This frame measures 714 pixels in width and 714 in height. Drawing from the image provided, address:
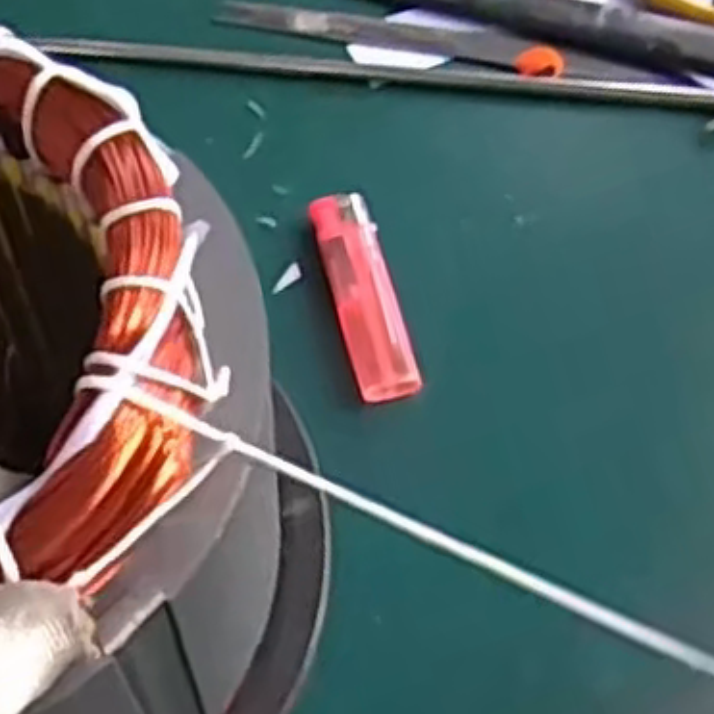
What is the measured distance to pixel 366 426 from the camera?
15.84 inches

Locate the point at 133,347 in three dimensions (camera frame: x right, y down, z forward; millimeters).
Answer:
(-38, -2, 217)

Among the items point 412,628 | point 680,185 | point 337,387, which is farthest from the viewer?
point 680,185

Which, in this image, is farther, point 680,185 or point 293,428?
point 680,185

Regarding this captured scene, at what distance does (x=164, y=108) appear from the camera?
46.9 centimetres

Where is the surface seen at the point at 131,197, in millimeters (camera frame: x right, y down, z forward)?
(-42, -30, 233)

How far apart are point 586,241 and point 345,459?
0.123 meters

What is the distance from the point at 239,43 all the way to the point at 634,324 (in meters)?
0.187

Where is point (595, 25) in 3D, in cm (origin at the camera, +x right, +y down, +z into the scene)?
(9.3, -12.9, 48.7)

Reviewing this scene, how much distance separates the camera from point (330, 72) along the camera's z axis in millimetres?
484

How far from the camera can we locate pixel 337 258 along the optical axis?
430 mm

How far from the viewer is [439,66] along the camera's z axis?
1.589 ft

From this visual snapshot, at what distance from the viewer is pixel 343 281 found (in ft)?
1.396

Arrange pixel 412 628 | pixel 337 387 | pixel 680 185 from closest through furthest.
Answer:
1. pixel 412 628
2. pixel 337 387
3. pixel 680 185

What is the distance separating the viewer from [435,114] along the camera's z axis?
1.553 ft

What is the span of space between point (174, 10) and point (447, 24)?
0.354ft

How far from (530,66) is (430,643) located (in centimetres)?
22.9

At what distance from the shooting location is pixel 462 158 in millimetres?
463

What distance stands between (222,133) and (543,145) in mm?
120

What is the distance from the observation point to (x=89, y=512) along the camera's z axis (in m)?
0.215

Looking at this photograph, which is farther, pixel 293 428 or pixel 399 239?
pixel 399 239

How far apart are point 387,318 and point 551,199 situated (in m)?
0.082

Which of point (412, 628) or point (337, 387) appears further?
point (337, 387)
